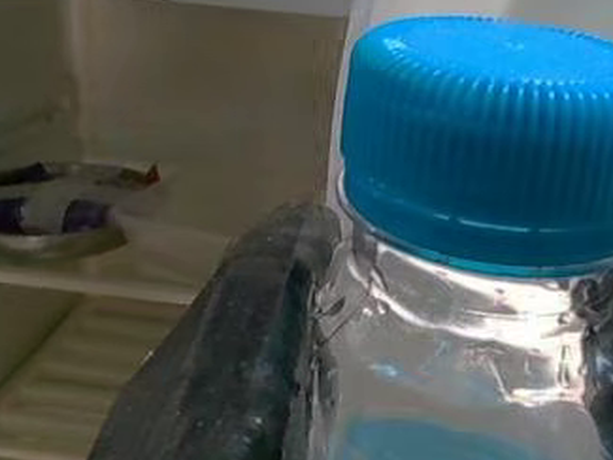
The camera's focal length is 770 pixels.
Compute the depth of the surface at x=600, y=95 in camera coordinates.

Roughly 61 millimetres.

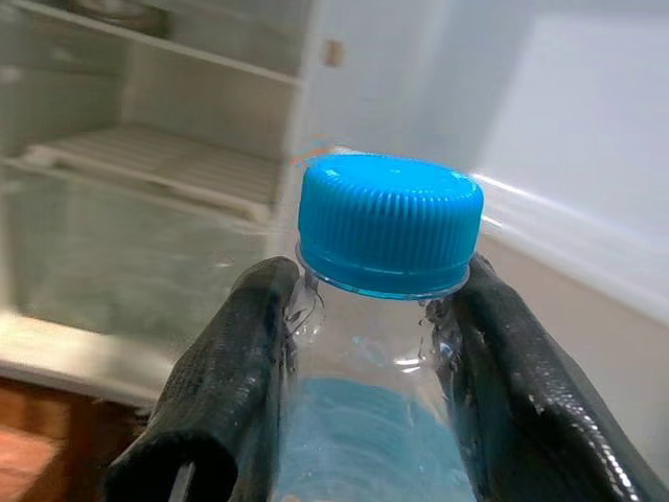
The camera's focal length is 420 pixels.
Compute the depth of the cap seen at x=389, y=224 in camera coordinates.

Roughly 64 millimetres.

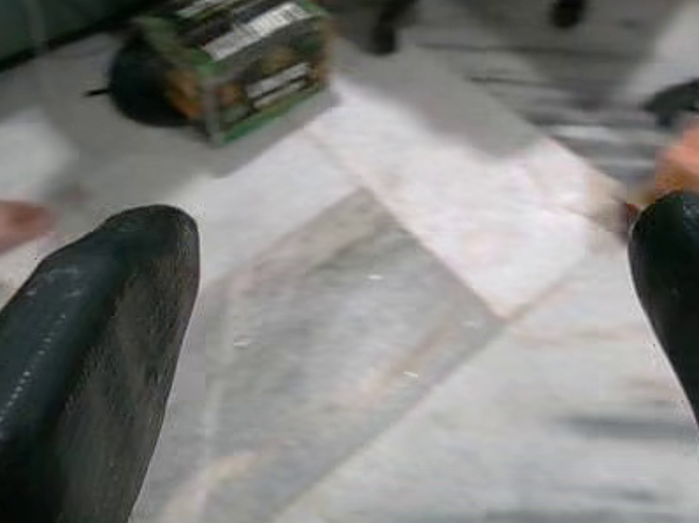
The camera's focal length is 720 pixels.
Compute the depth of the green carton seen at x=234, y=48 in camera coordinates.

Roughly 1019 millimetres.

